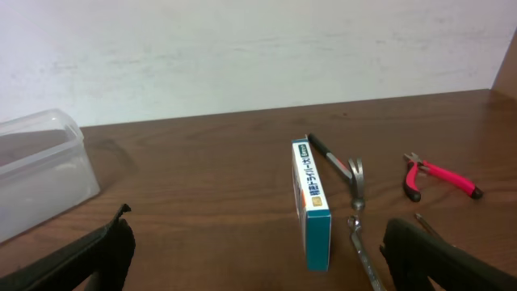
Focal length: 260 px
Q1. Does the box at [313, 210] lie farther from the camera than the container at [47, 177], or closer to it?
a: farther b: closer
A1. b

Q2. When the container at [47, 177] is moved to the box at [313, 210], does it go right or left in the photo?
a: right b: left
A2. a

